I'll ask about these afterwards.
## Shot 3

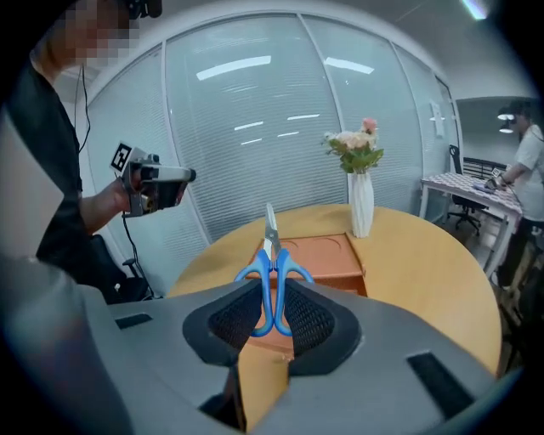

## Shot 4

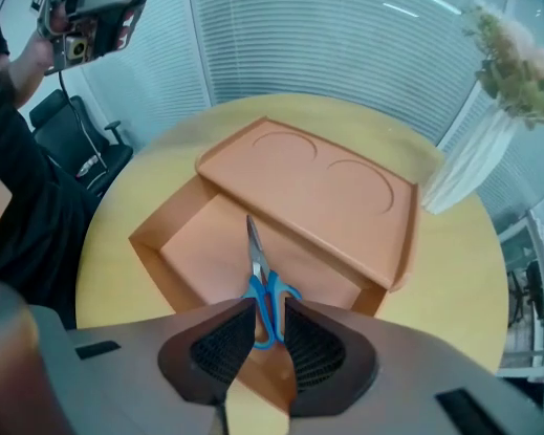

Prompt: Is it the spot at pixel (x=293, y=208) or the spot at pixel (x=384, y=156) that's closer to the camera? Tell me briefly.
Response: Should be the spot at pixel (x=293, y=208).

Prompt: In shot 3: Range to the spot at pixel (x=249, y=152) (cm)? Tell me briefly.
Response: I'd estimate 73 centimeters.

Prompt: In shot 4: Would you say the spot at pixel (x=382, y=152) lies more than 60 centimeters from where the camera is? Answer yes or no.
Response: No

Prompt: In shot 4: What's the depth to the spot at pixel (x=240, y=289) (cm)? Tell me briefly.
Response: It's about 17 centimeters away.

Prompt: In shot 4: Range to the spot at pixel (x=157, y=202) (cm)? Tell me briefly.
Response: Maybe 25 centimeters.

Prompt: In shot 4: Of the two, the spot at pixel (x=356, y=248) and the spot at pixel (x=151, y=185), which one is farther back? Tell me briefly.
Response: The spot at pixel (x=151, y=185), by depth.

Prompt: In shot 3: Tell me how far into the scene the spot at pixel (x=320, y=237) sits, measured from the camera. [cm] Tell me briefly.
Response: About 34 centimeters from the camera.

